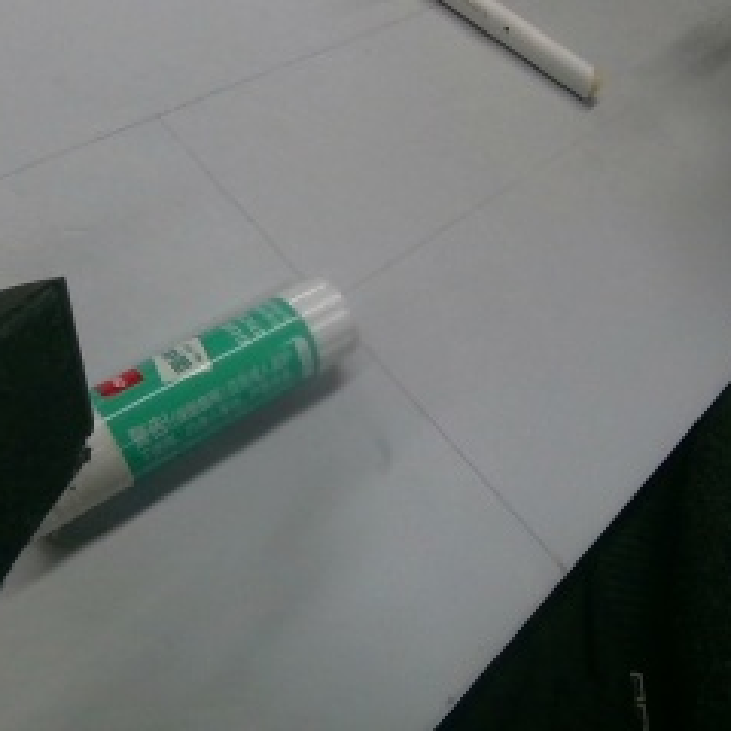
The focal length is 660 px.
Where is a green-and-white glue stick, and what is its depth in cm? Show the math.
Position in the image: (172, 400)
Edges: (155, 357), (203, 438)
Span in the image = √((203 - 155)² + (438 - 357)²) = 94 px
Physical span ≈ 2.3 cm
Distance from the camera = focal length × physical span / span in the image = 660 × 2.3 / 94 = 16.1 cm
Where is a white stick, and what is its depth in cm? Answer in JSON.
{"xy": [528, 41], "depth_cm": 28.7}
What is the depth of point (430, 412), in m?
0.20
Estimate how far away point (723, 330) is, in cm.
25.0
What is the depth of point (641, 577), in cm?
24.4
